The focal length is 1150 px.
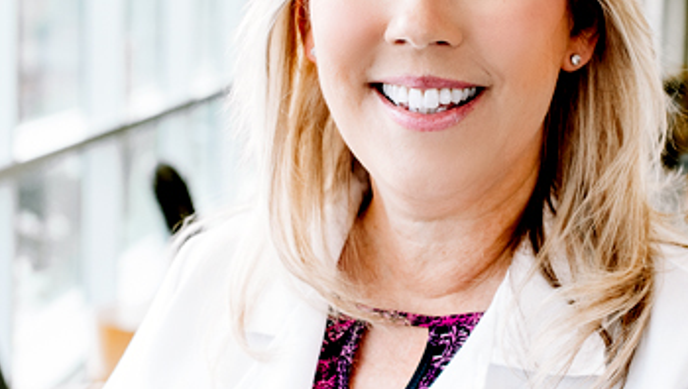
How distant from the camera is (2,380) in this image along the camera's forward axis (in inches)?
116

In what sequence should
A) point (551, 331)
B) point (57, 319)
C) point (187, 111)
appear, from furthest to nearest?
point (187, 111), point (57, 319), point (551, 331)

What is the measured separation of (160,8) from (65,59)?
1399 millimetres

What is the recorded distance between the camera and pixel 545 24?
1.20 metres

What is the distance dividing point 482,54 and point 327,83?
0.19 metres

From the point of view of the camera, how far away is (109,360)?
3536 mm

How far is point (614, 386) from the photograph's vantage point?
44.9 inches

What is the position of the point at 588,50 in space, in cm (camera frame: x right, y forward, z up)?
(28, 129, 17)

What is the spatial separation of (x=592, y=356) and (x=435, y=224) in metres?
0.26

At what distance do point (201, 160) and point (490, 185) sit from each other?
6.62 m

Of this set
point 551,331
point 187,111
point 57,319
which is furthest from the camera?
point 187,111

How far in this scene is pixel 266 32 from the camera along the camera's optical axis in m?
1.44

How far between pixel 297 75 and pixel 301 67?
0.04 feet

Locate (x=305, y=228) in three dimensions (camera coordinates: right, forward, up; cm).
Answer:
(-5, 144, -4)

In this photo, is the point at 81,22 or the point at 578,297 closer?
the point at 578,297

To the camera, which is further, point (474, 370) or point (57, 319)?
point (57, 319)

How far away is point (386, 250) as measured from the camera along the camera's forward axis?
4.63ft

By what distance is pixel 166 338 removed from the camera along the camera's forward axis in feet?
4.68

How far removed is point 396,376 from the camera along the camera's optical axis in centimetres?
129

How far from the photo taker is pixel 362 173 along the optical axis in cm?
151

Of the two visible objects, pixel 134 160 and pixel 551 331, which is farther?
pixel 134 160

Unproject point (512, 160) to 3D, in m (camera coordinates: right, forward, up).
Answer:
(0.19, 1.28, 0.04)

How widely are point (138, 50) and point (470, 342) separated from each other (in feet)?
17.5
